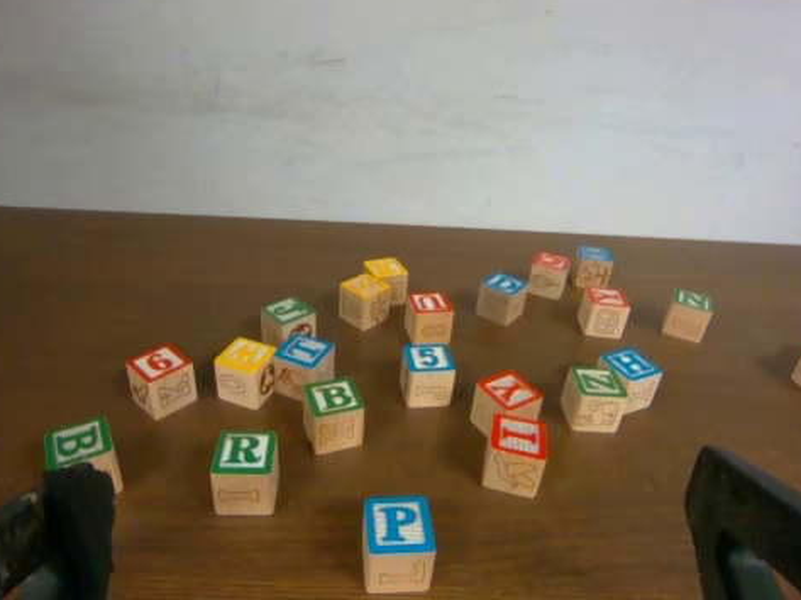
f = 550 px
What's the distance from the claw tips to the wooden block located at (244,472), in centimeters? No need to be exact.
About 20 centimeters straight-line.
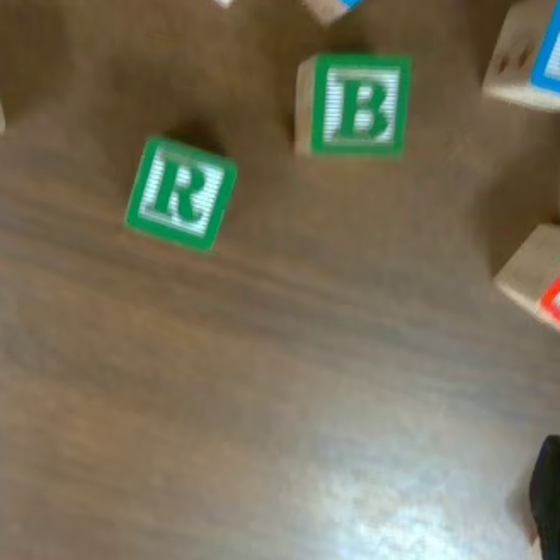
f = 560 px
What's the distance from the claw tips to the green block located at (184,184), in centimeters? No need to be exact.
About 11 centimeters straight-line.
